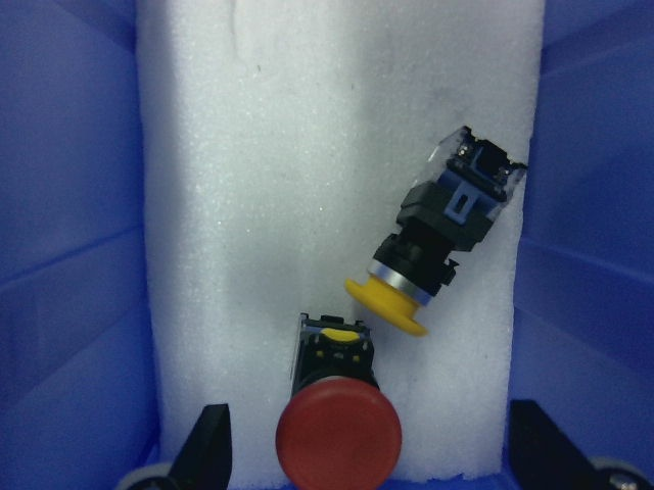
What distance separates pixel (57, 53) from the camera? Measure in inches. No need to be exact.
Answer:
About 5 in from the camera.
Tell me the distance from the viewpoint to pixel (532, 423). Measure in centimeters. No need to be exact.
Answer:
It's 13 cm away.
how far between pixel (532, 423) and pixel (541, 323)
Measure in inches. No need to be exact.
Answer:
I'd say 3 in.
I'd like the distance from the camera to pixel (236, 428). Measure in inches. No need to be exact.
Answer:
Its depth is about 9 in.
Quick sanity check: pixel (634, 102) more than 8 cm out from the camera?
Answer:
Yes.
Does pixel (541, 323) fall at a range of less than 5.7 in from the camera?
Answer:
No.
